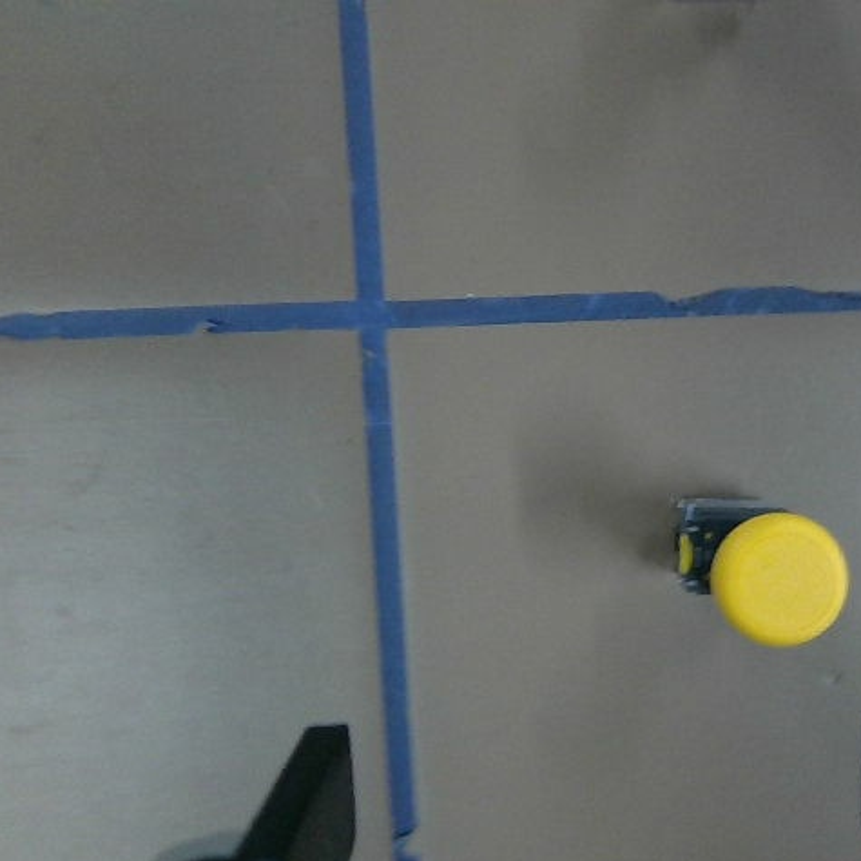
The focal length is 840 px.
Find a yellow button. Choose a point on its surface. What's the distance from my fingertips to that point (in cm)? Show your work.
Where the fingertips would meet: pixel (603, 744), depth ≈ 16.0 cm
Yellow button: pixel (780, 566), depth ≈ 24.1 cm
Forward = object depth - fingertip depth = 24.1 - 16.0 = 8.1 cm
Right of the fingertips ≈ 5.6 cm
Down from the fingertips ≈ -2.1 cm
Distance = √(forward² + right² + down²) = √(8.1² + 5.6² + (-2.1)²) = 10.1 cm
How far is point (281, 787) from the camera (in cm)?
12.2
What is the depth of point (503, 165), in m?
0.299
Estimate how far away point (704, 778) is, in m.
0.318
